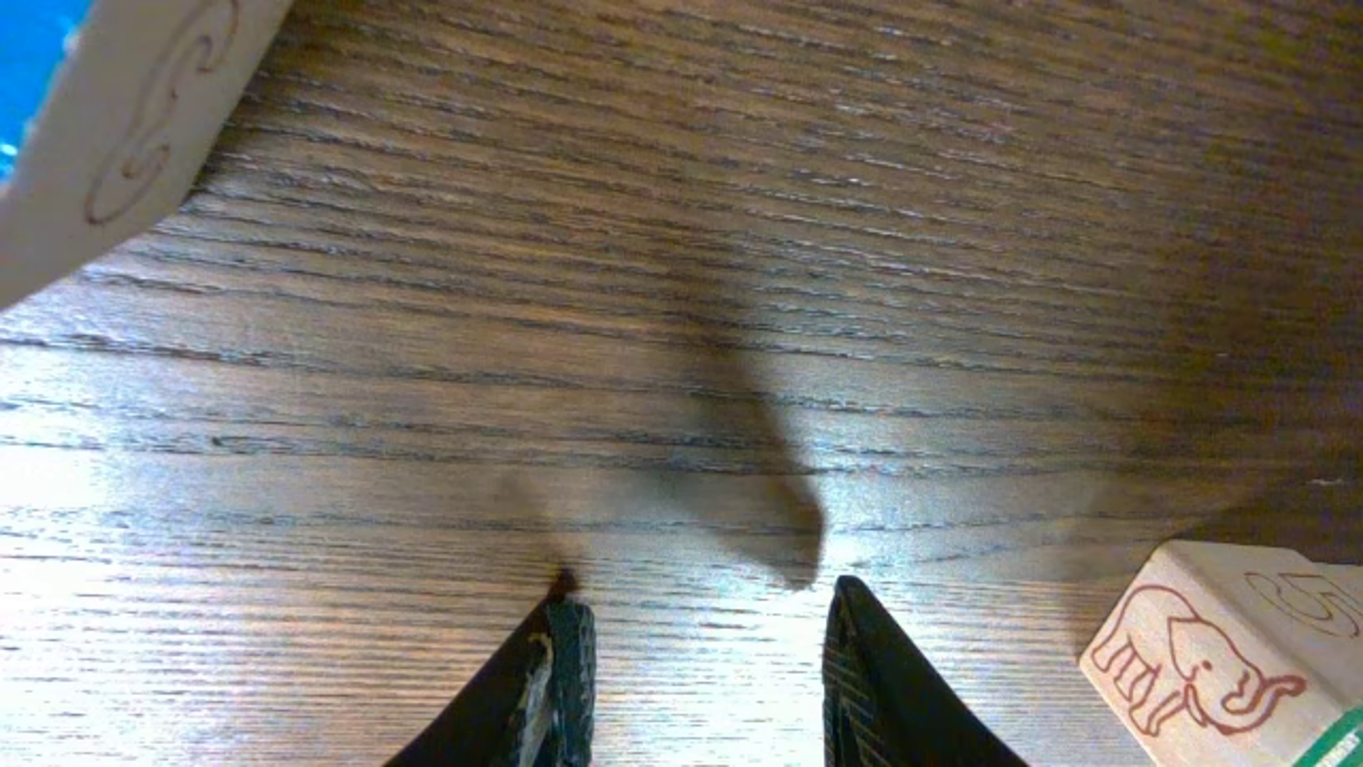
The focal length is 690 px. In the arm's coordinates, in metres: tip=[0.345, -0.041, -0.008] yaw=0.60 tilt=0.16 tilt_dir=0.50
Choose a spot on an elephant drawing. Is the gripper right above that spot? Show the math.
Elephant drawing: at (1176, 663)
Where the gripper would land: (671, 605)
Gap right in the image: about 0.076 m
Gap up in the image: about -0.012 m
Image right, in the arm's axes = (cos(yaw), sin(yaw)) = (cos(0.60), sin(0.60)) = (0.825, 0.565)
Image up, in the arm's axes = (-sin(yaw), cos(yaw)) = (-0.565, 0.825)
Move = gap right * image right + gap up * image up = 0.076 * (0.825, 0.565) + (-0.012) * (-0.565, 0.825) = (0.069, 0.033) m
New position = tip + move = (0.345, -0.041) + (0.069, 0.033) = (0.414, -0.008) m
Length of the move = sqrt(0.069^2 + 0.033^2) = 0.076 m
Lined up (within 0.02 m)? 0.076 >= 0.02, so no
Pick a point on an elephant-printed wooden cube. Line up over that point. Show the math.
Elephant-printed wooden cube: at (1223, 657)
Where the gripper would land: (671, 605)
Gap right in the image: about 0.078 m
Gap up in the image: about -0.006 m
Image right, in the arm's axes = (cos(yaw), sin(yaw)) = (cos(0.60), sin(0.60)) = (0.825, 0.565)
Image up, in the arm's axes = (-sin(yaw), cos(yaw)) = (-0.565, 0.825)
Move = gap right * image right + gap up * image up = 0.078 * (0.825, 0.565) + (-0.006) * (-0.565, 0.825) = (0.068, 0.039) m
New position = tip + move = (0.345, -0.041) + (0.068, 0.039) = (0.413, -0.002) m
Length of the move = sqrt(0.068^2 + 0.039^2) = 0.078 m
Already lined up (within 0.02 m)? 0.078 >= 0.02, so no
